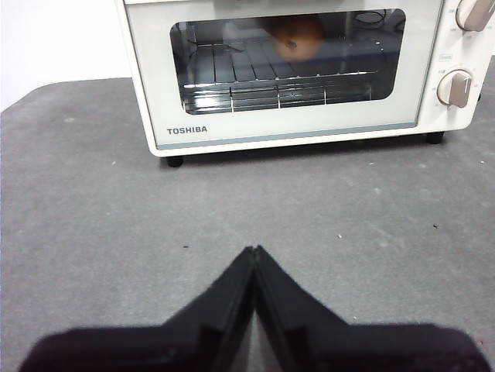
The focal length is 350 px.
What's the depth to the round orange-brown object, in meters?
0.337 meters
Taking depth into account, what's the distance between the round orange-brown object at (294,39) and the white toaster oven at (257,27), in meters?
0.037 meters
